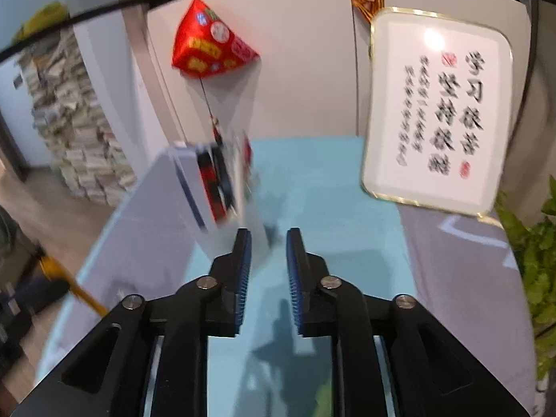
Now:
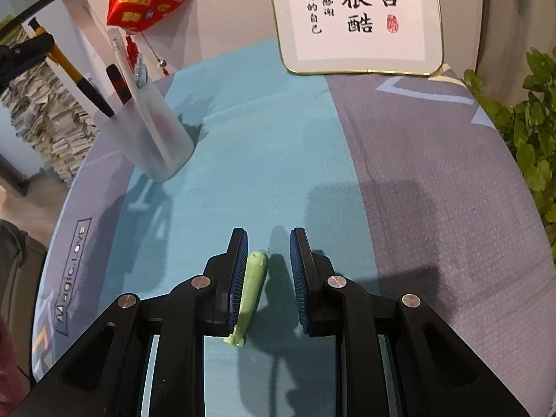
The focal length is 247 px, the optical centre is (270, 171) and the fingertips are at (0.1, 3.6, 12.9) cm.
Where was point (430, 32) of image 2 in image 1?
[490, 182]
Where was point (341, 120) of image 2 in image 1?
[410, 257]
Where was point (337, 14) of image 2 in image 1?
[423, 150]
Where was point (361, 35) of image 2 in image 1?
[438, 176]
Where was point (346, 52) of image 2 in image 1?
[420, 187]
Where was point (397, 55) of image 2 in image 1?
[460, 197]
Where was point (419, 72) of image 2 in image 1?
[472, 213]
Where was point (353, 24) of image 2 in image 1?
[434, 163]
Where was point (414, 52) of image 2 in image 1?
[473, 197]
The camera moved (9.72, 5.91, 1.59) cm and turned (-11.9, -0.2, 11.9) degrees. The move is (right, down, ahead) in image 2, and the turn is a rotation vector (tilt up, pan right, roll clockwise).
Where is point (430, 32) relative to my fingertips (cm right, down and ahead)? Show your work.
In image 1: (490, 182)
Lens distortion: too large to triangulate
Depth by eye ≈ 18.9 cm
Right of the camera ≈ 17.0 cm
Down from the camera ≈ -14.7 cm
From the fingertips = (right, down, depth) - fingertips = (17.0, -14.7, 18.9) - (0.1, 3.6, 12.9) = (16.9, -18.3, 6.0) cm
Would closing now pinch that exact spot? no
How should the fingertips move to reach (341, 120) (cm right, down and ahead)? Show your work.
In image 1: (410, 257)
Lens distortion: too large to triangulate
Depth by eye ≈ 21.9 cm
Right of the camera ≈ 6.6 cm
Down from the camera ≈ -4.7 cm
From the fingertips = (right, down, depth) - fingertips = (6.6, -4.7, 21.9) - (0.1, 3.6, 12.9) = (6.5, -8.3, 9.0) cm
Would closing now pinch that exact spot? no
